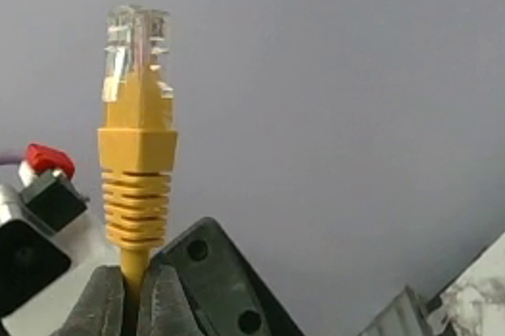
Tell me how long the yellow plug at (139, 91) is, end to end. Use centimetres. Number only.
4.9
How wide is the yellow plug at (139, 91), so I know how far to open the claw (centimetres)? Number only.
1.4
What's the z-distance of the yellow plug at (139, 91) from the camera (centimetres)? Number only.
12.9
